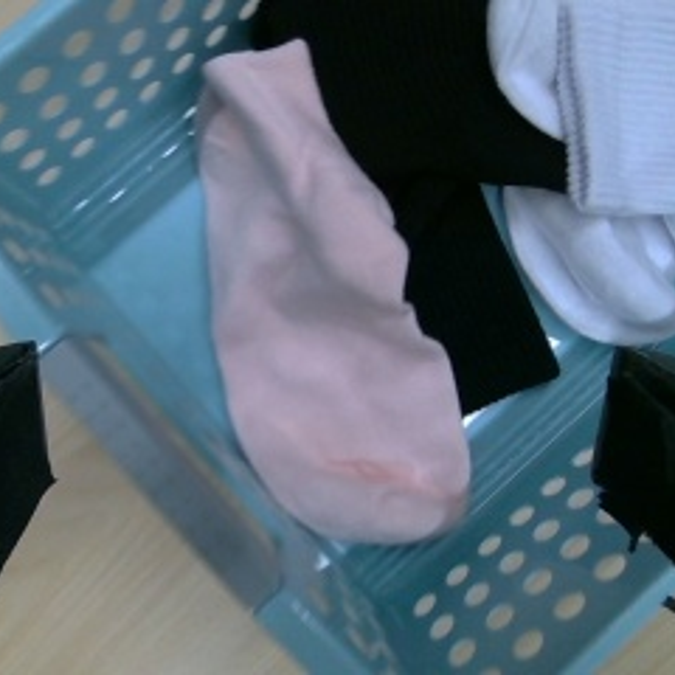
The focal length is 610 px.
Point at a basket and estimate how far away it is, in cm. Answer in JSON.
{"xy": [46, 170], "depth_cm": 20.2}
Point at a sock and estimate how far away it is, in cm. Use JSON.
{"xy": [333, 367], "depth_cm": 21.9}
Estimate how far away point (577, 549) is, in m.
0.177
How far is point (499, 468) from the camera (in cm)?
23.0
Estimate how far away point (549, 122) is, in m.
0.208
